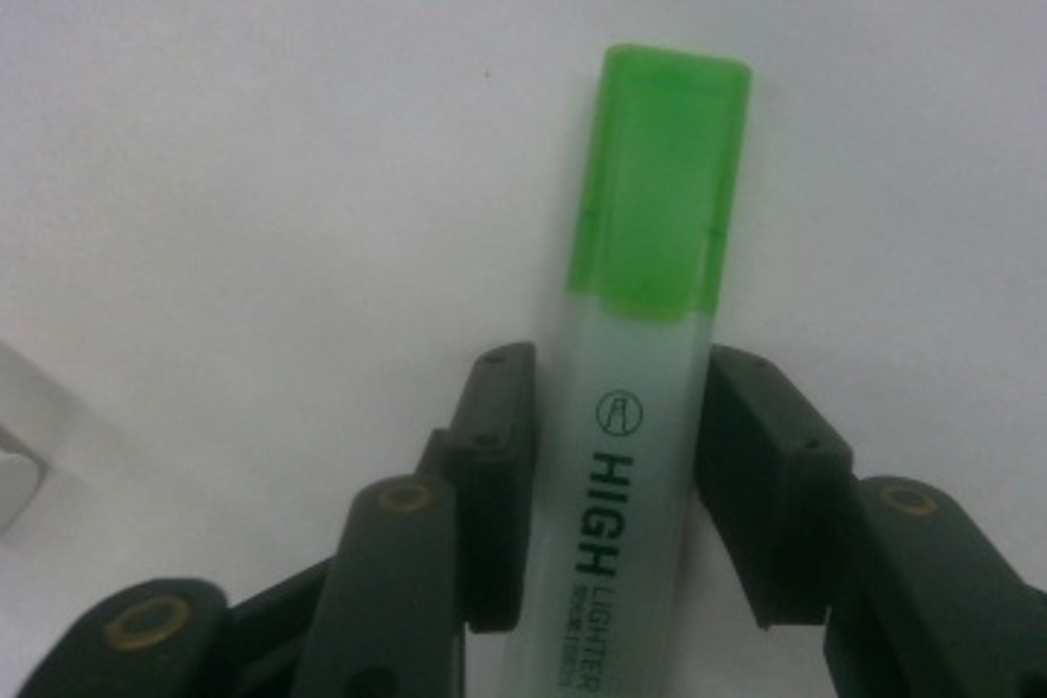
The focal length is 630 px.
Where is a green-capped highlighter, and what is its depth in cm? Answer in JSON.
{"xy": [588, 641], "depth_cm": 8.0}
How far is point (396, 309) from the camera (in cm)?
11.1
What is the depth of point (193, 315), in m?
0.11
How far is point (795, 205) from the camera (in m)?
0.11
